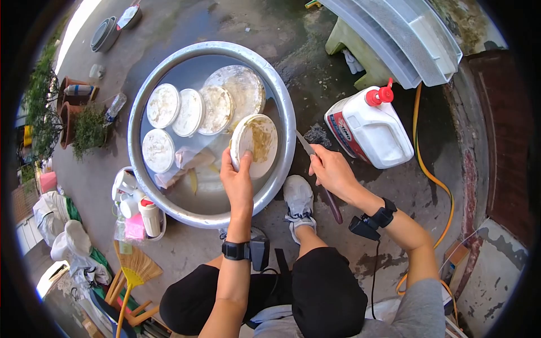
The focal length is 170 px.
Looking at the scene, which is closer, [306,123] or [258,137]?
[258,137]

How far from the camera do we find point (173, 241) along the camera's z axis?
69.8cm

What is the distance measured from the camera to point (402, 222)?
0.248 metres

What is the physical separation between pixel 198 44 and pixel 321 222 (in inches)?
28.83

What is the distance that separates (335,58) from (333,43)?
0.079 m

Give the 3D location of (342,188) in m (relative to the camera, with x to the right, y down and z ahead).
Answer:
(0.119, 0.025, 0.289)

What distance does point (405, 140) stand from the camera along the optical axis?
10.63 inches

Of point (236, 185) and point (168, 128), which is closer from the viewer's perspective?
point (236, 185)

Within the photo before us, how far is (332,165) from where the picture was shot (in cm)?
30.4

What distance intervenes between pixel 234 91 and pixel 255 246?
38.6cm

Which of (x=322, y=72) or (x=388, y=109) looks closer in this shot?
(x=388, y=109)

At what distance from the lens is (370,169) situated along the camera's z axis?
1.850 feet

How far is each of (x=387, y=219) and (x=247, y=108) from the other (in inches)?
16.38

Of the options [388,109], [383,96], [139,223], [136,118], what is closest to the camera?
[383,96]

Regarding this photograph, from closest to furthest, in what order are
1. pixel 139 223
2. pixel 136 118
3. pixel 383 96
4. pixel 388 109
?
pixel 383 96, pixel 388 109, pixel 136 118, pixel 139 223

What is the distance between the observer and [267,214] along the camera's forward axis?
24.96 inches

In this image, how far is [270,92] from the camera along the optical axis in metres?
0.414

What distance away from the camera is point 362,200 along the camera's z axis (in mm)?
278

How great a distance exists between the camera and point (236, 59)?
1.262ft

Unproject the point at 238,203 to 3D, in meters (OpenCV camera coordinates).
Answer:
(-0.067, 0.052, 0.309)

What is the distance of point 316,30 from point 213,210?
2.524 ft

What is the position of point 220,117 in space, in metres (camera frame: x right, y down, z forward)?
(-0.150, -0.154, 0.440)

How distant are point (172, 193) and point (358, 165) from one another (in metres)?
0.645
